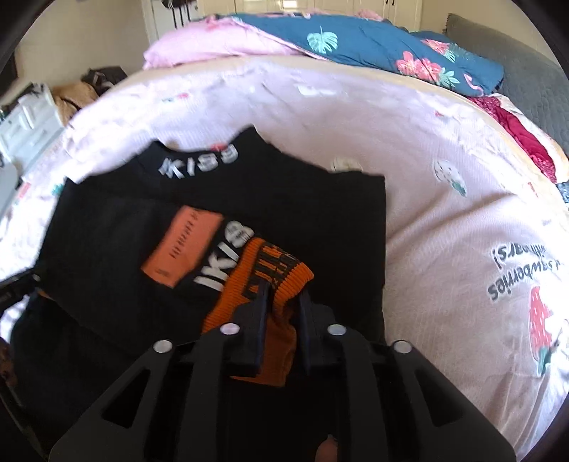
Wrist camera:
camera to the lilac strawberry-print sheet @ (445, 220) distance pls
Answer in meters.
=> 0.170 meters
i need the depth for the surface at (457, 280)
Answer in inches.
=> 5.6 inches
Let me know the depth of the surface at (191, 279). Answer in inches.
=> 5.3 inches
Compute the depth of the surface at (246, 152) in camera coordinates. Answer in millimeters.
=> 208 millimeters
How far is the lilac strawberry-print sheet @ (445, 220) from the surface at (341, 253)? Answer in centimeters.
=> 12.3 centimeters
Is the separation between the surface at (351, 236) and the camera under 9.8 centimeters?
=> no
